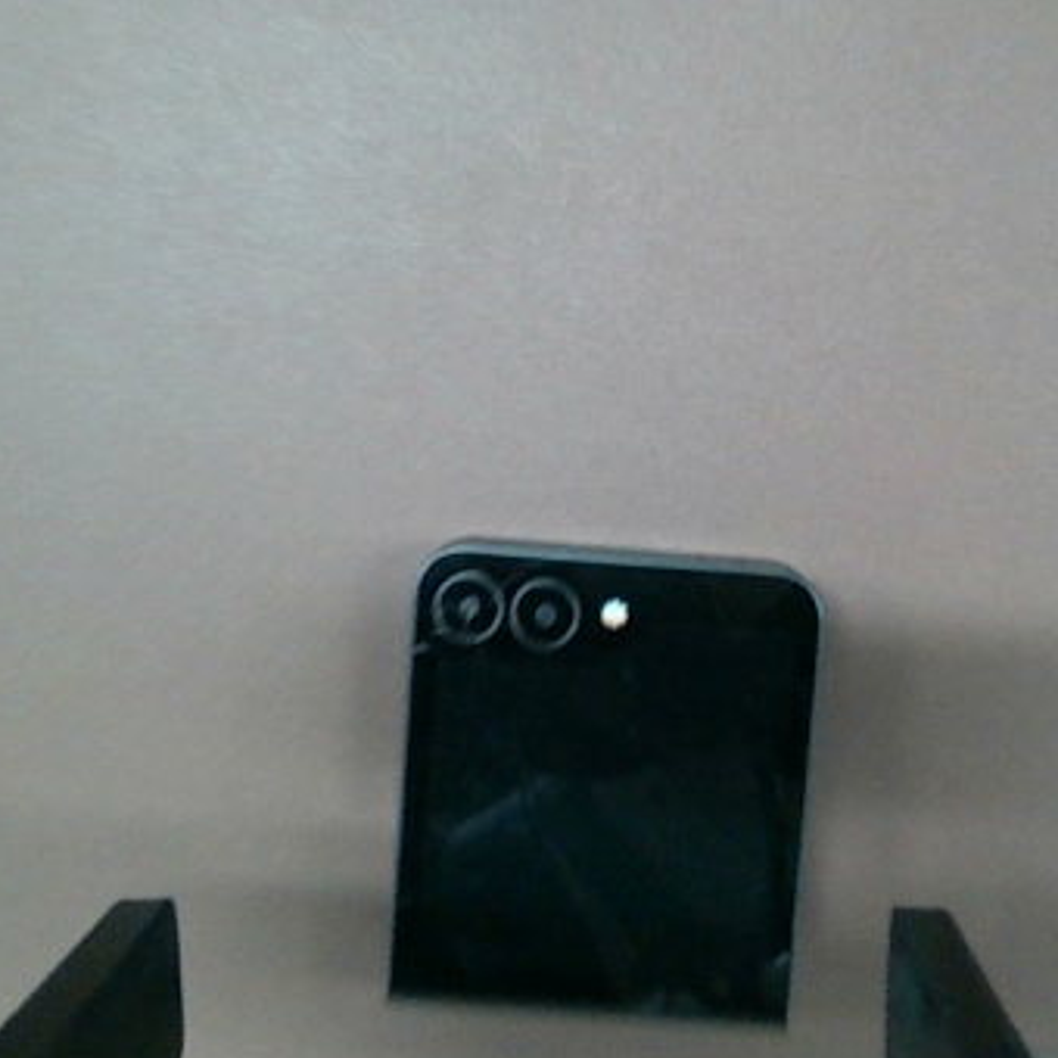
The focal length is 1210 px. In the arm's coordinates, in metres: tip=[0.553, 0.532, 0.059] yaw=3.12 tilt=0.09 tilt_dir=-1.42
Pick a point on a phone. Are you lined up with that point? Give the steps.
Phone: at (605, 773)
Going straight down, the gripper lands at: (566, 819)
Gap right in the image ≈ 0.008 m
Gap up in the image ≈ 0.008 m
Image right, in the arm's axes = (cos(yaw), sin(yaw)) = (cos(3.12), sin(3.12)) = (-1.000, 0.022)
Image up, in the arm's axes = (-sin(yaw), cos(yaw)) = (-0.022, -1.000)
Move = gap right × image right + gap up × image up = 0.008 × (-1.000, 0.022) + 0.008 × (-0.022, -1.000) = (-0.008, -0.008) m
New position = tip + move = (0.553, 0.532) + (-0.008, -0.008) = (0.545, 0.524) m
Length of the move = √((-0.008)² + (-0.008)²) = 0.011 m
Lined up (within 0.02 m)? 0.011 < 0.02, so yes
